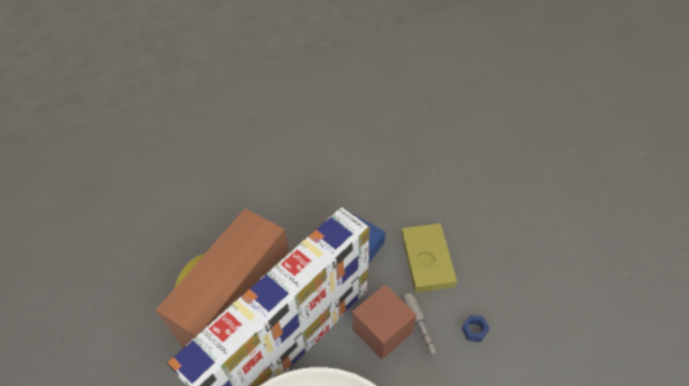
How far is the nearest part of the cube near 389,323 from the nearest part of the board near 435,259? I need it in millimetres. 27mm
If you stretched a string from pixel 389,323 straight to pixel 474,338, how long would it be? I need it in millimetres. 77mm
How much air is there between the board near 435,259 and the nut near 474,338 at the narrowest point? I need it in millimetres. 32mm
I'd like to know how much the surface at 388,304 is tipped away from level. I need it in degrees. 0 degrees
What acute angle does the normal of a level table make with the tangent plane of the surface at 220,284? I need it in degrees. 90 degrees
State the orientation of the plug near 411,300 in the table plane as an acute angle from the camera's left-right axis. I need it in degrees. 71 degrees
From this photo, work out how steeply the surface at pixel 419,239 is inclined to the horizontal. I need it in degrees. 0 degrees
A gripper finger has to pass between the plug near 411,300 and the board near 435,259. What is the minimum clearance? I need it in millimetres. 6mm
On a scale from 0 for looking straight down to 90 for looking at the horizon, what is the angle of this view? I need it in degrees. 37 degrees
